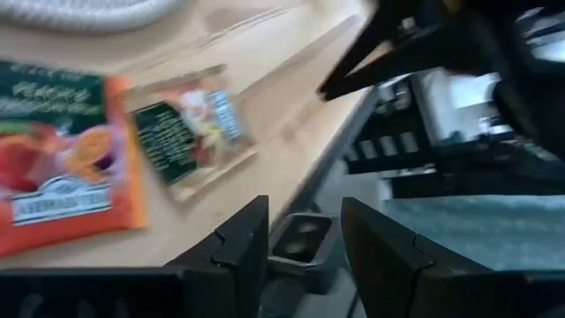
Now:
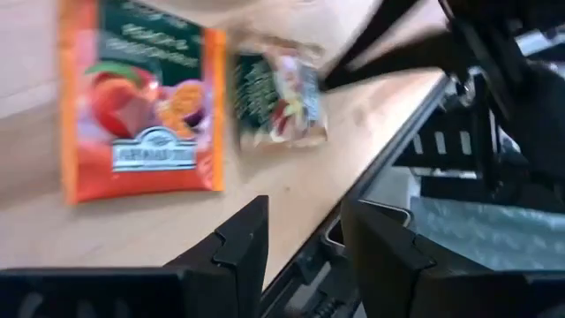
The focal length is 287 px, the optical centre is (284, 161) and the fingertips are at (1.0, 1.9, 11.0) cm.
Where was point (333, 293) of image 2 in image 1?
[280, 310]
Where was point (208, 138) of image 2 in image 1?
[122, 177]
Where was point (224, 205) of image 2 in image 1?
[152, 240]
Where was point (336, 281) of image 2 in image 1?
[284, 298]
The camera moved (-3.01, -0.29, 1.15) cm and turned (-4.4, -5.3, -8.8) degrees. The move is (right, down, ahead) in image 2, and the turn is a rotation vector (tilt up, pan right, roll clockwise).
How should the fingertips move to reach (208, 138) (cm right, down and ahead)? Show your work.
Match in image 1: (122, 177)
Lens distortion: small
Without the rotation = (122, 177) rotated by (4.4, 5.3, 8.8) degrees = (156, 133)
Parallax in x = 156 - 208 = -52 px
Pixels from centre = 156 - 284 = -128 px
Depth = (focal length · move right - pixels from centre · move ahead) / parallax = (287 · (-3.01) - (-128) · 1.15) / (-52) = (-863.87 - (-147.2)) / (-52) = -716.67 / (-52) = 13.8 cm
Right of the camera = (x - centre x) · depth / focal length = (208 - 284) · 13.8 / 287 = -3.7 cm
Down from the camera = (y - centre y) · depth / focal length = (138 - 161) · 13.8 / 287 = -1.1 cm
Offset = (right, down, depth) - fingertips = (-3.7, -1.1, 13.8) - (1.0, 1.9, 11.0) = (-4.7, -3.0, 2.8) cm
If I closed now, would that point be between the fingertips? no
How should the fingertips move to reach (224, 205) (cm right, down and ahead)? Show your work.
Match in image 1: (152, 240)
Lens distortion: small
Without the rotation = (152, 240) rotated by (4.4, 5.3, 8.8) degrees = (176, 196)
Parallax in x = 176 - 224 = -48 px
Pixels from centre = 176 - 284 = -108 px
Depth = (focal length · move right - pixels from centre · move ahead) / parallax = (287 · (-3.01) - (-108) · 1.15) / (-48) = (-863.87 - (-124.2)) / (-48) = -739.67 / (-48) = 15.4 cm
Right of the camera = (x - centre x) · depth / focal length = (224 - 284) · 15.4 / 287 = -3.2 cm
Down from the camera = (y - centre y) · depth / focal length = (205 - 161) · 15.4 / 287 = 2.4 cm
Offset = (right, down, depth) - fingertips = (-3.2, 2.4, 15.4) - (1.0, 1.9, 11.0) = (-4.2, 0.5, 4.4) cm
If I closed now, would that point be between the fingertips? no
